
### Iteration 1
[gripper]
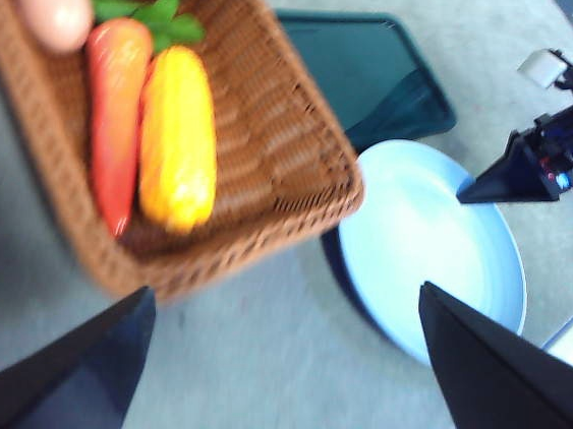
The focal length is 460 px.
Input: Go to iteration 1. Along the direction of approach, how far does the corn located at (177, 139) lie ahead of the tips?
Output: roughly 16.6 centimetres

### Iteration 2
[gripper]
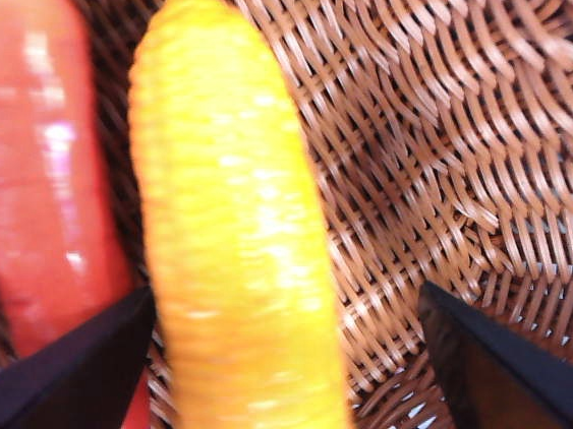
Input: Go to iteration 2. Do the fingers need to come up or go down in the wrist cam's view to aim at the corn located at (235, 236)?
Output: up

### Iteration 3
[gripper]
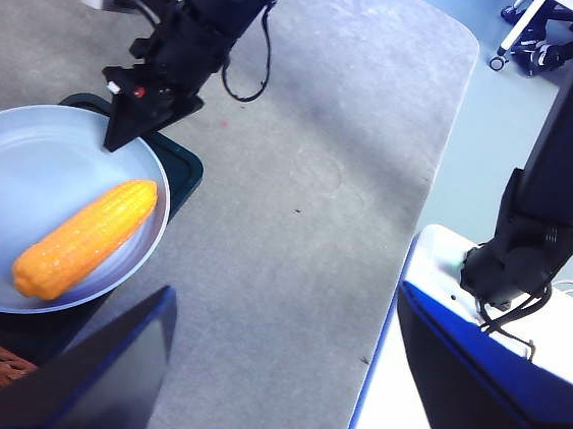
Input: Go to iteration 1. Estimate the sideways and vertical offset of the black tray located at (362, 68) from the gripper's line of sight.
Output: 8.0 centimetres right and 1.4 centimetres up
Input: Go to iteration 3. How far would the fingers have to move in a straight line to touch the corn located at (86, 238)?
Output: roughly 30.2 centimetres
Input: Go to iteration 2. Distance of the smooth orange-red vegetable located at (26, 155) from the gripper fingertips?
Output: roughly 7.3 centimetres
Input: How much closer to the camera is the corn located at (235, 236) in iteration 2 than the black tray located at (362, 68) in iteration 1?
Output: 40.3 centimetres
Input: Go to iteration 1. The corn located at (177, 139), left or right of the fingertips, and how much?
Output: 6.8 centimetres left
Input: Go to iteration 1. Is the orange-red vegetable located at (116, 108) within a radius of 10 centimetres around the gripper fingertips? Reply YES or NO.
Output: NO
